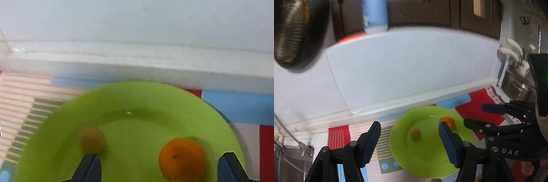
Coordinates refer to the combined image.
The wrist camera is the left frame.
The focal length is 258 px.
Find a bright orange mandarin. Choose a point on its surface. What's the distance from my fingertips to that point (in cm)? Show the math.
Where the fingertips would meet: pixel (161, 159), depth ~ 12.9 cm
Bright orange mandarin: pixel (183, 161), depth ~ 20.5 cm
Ahead = object depth - fingertip depth = 20.5 - 12.9 = 7.6 cm
Right of the fingertips ~ 1.9 cm
Down from the fingertips ~ 2.3 cm
Straight-line distance = sqrt(ahead**2 + right**2 + down**2) = sqrt(7.6**2 + 1.9**2 + 2.3**2) = 8.2 cm
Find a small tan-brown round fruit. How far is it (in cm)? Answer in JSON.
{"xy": [93, 139], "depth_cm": 23.9}
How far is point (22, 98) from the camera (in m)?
0.314
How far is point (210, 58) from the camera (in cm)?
26.8
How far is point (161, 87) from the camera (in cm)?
28.2
